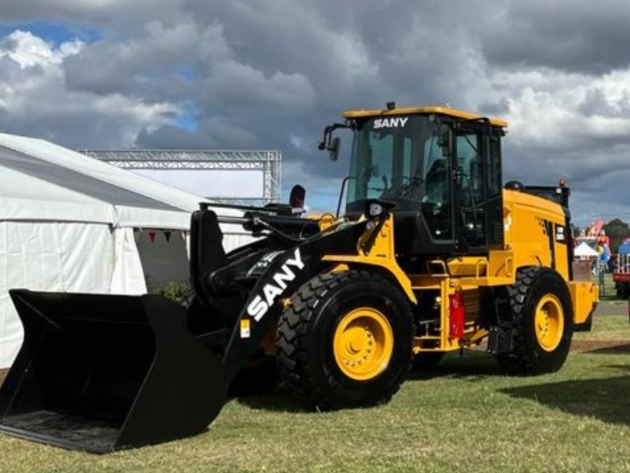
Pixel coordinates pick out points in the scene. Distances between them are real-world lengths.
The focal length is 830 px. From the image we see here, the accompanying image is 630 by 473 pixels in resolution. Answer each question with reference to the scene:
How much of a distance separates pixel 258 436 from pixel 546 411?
2619 mm

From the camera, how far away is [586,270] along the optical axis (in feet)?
40.8

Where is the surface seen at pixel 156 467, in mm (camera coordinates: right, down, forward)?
(-1053, 1536, 5544)

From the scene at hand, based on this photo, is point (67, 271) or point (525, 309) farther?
point (67, 271)

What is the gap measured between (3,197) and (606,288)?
32.2m

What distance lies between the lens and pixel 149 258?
729 inches

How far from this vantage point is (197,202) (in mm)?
17822

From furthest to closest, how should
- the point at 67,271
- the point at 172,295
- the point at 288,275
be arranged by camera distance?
the point at 172,295, the point at 67,271, the point at 288,275

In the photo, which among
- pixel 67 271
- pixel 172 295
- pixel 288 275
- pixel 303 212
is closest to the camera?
pixel 288 275

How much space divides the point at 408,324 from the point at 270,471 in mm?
2827

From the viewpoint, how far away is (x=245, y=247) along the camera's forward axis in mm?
8272

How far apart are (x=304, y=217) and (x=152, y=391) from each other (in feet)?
10.7

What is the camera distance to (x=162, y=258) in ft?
61.7

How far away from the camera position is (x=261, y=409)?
776 cm

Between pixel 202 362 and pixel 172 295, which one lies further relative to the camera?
pixel 172 295

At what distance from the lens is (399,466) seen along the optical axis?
5.53 m

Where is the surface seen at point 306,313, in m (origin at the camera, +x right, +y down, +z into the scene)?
(-0.08, 0.66, 7.14)

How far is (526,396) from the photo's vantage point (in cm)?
828

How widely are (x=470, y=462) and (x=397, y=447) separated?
2.06 ft

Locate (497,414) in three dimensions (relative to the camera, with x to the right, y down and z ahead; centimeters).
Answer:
(159, 155, 723)

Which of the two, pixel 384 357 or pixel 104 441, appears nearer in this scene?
pixel 104 441

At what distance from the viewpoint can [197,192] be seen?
1457 inches

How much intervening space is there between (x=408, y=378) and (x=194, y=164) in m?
29.8
